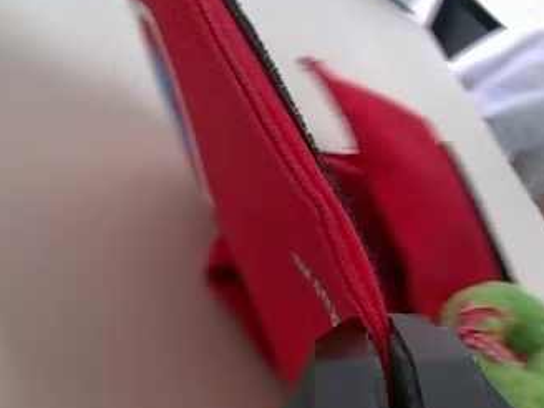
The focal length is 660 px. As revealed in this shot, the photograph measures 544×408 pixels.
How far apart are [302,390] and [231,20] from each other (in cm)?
6.3

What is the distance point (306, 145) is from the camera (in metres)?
0.099

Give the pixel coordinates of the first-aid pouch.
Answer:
(264, 208)

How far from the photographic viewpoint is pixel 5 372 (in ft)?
0.498

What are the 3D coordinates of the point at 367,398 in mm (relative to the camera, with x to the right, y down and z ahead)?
(10, 21, 68)

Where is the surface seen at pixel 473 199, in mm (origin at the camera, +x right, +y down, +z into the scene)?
(89, -1, 284)

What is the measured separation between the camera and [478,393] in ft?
0.222

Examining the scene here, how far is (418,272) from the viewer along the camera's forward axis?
0.813 feet

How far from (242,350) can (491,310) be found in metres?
0.087

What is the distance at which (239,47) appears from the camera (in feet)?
0.350

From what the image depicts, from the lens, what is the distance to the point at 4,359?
153 mm

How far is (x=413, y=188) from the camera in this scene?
0.264 metres

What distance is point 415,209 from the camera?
260 mm
